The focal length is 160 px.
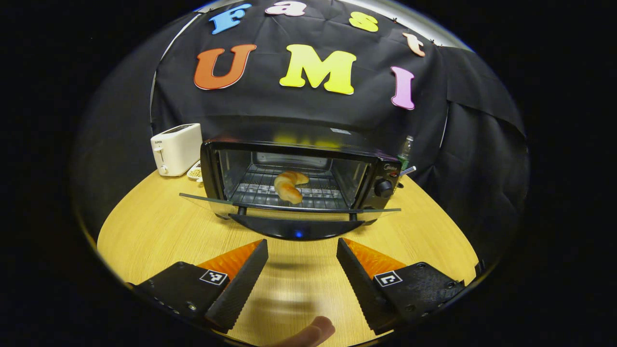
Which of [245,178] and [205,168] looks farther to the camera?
[245,178]

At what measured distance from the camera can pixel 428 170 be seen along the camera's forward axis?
0.768 metres

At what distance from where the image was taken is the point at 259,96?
0.552 m

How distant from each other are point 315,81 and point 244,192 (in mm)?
585

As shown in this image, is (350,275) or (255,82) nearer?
(350,275)

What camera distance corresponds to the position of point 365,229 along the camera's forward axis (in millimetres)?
307

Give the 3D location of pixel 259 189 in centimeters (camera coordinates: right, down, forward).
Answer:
(-10.0, 3.1, 32.0)

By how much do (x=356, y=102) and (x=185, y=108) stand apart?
2.678 feet

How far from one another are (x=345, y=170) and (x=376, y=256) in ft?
0.769

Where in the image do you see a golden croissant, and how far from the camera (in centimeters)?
(288, 185), 28.5 centimeters

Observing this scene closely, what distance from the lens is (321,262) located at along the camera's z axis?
8.84 inches

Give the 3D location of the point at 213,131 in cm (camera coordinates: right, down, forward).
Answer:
(-42.5, -23.3, 58.5)

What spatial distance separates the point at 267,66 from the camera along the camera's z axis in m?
0.492

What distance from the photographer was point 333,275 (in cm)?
20.0

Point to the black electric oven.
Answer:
(298,168)

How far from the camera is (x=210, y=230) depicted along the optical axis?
0.245m

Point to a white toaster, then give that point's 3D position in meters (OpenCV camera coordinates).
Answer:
(175, 149), at (-0.388, -0.093, 0.327)

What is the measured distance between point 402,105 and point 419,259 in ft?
2.462

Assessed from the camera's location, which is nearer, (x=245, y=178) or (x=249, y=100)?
(x=245, y=178)

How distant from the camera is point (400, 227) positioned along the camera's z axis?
0.313 meters
